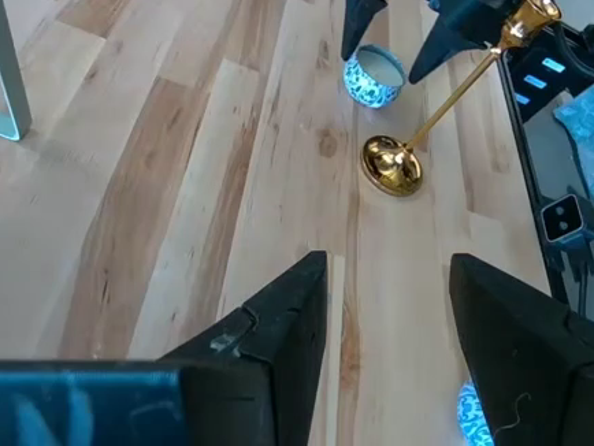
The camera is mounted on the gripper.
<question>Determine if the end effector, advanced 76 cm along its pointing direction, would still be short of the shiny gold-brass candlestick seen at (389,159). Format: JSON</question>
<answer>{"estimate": false}</answer>
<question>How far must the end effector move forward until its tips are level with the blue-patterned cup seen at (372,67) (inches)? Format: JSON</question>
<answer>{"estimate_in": 14.8}</answer>
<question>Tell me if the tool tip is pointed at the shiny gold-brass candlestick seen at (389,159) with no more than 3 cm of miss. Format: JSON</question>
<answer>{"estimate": false}</answer>
